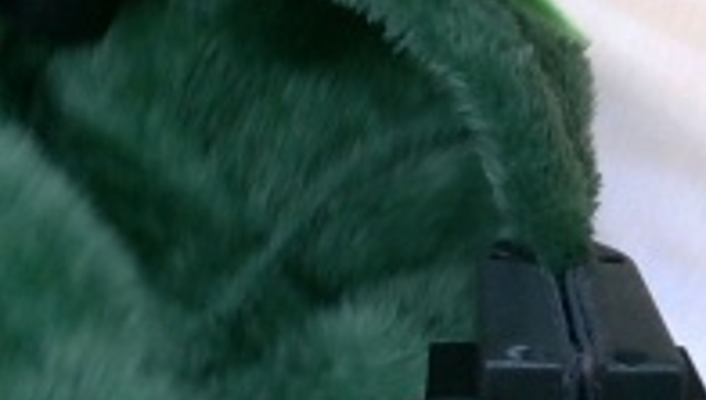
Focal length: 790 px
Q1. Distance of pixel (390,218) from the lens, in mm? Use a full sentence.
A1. Pixel (390,218) appears at a camera distance of 136 mm.

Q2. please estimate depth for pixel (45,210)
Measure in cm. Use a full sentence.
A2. In camera coordinates, pixel (45,210) has a depth of 15 cm.

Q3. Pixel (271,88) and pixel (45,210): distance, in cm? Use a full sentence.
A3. The distance from pixel (271,88) to pixel (45,210) is 5 cm.

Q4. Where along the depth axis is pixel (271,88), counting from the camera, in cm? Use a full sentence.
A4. Pixel (271,88) appears at a camera distance of 14 cm.

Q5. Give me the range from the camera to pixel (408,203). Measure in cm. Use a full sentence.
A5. The camera sees pixel (408,203) at a depth of 13 cm.

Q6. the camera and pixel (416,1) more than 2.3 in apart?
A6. yes

